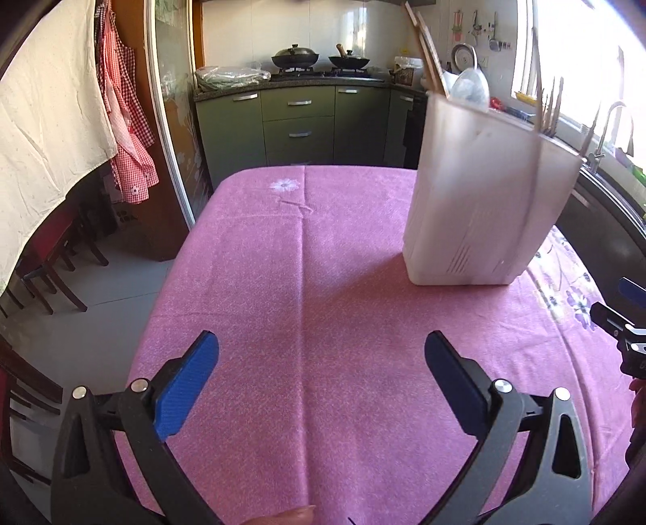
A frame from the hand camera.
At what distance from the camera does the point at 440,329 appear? 18.3 centimetres.
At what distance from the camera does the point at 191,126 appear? 115.4 centimetres.
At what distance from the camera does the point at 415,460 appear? 11.4 centimetres.
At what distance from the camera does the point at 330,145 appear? 158.2 centimetres.
